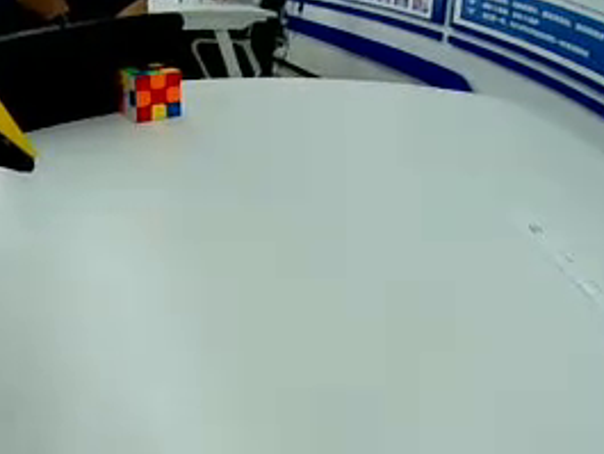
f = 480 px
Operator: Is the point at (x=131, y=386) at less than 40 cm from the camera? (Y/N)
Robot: Y
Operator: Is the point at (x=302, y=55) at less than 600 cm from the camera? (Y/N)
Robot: Y
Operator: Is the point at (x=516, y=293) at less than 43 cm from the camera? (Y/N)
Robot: Y
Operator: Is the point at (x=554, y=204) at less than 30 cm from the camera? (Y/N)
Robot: N
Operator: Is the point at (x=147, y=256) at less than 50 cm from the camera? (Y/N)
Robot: Y
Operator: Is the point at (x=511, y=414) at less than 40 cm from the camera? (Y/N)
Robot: Y
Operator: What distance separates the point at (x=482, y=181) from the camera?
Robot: 49.7 cm
